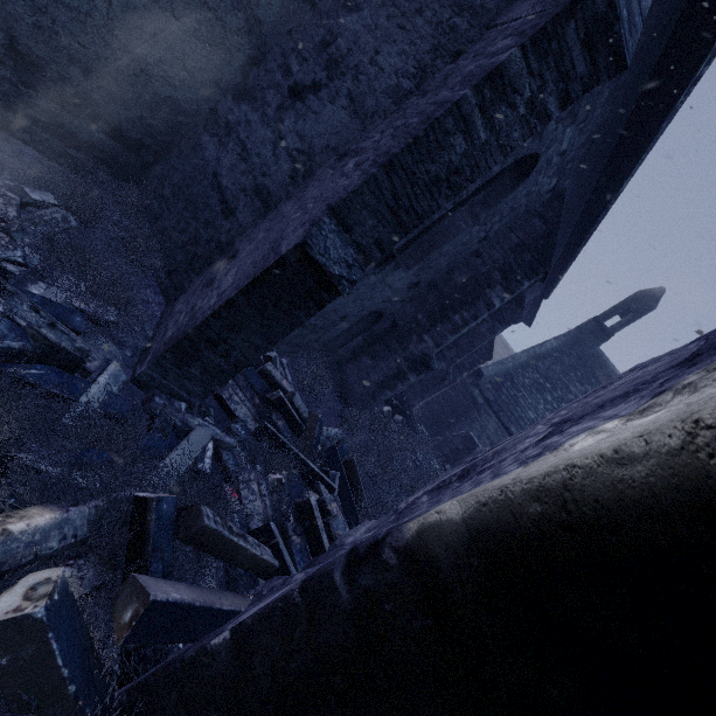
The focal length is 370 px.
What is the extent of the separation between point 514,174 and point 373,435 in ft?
19.1

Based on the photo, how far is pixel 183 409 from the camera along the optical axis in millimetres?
3621

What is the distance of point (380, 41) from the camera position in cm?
431

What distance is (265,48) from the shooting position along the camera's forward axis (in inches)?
188

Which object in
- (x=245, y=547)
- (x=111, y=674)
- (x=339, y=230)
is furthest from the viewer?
(x=339, y=230)

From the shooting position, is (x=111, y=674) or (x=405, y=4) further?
(x=405, y=4)

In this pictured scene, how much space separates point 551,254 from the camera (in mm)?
7312

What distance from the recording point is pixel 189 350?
3.41 m

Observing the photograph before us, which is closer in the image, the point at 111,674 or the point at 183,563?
the point at 111,674

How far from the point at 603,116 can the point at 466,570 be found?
23.8ft

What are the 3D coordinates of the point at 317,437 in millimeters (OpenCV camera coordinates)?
(-539, 1050, 4892)

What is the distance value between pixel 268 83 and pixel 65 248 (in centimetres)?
324

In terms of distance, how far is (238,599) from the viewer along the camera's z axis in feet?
8.69

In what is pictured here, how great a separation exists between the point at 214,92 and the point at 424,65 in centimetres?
271

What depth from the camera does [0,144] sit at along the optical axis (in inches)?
155

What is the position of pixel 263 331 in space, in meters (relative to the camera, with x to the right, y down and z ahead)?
(-0.88, -0.24, 3.45)

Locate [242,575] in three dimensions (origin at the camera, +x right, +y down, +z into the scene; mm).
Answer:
(-912, 1715, 2915)

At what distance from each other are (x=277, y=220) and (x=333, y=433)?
3894 mm

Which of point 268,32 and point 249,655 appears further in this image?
point 268,32

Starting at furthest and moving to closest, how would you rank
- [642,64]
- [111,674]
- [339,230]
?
[642,64]
[339,230]
[111,674]

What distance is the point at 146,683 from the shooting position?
70.1 inches

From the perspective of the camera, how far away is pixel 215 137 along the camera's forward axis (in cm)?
496

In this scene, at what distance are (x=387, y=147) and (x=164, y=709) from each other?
4033 millimetres
